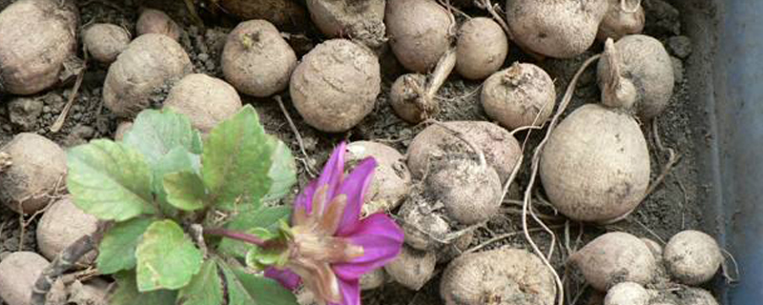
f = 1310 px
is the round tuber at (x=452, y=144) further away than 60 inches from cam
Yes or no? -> No
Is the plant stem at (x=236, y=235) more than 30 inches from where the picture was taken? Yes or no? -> No
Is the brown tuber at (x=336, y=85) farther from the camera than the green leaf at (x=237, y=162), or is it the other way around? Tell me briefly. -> Looks like the brown tuber.
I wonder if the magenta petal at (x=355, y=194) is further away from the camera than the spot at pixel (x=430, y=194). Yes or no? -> No
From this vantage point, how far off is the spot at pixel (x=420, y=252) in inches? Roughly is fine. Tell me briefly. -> 30 inches, roughly.
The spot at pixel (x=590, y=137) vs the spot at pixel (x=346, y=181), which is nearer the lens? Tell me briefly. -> The spot at pixel (x=346, y=181) is closest.
